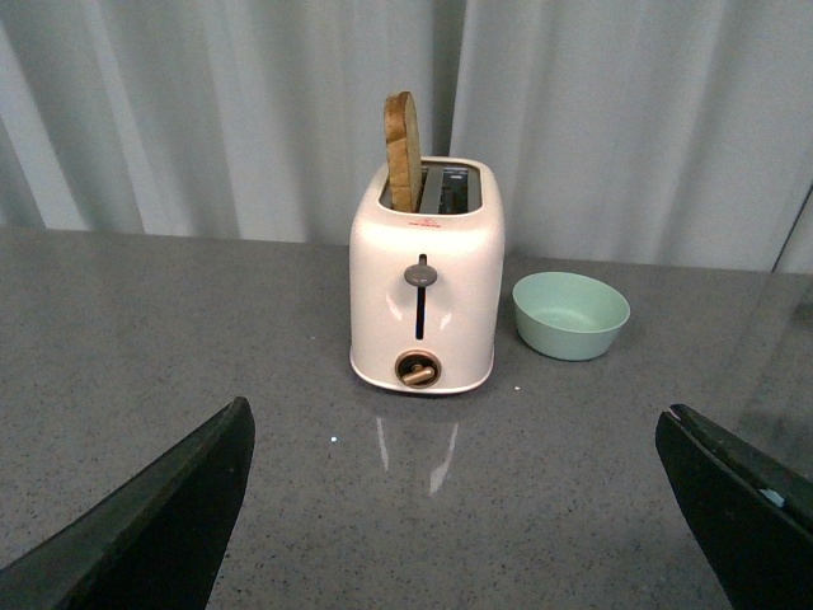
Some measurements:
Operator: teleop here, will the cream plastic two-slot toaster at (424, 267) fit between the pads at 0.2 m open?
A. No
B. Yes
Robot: B.
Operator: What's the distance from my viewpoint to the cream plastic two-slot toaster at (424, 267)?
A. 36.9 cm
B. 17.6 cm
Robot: A.
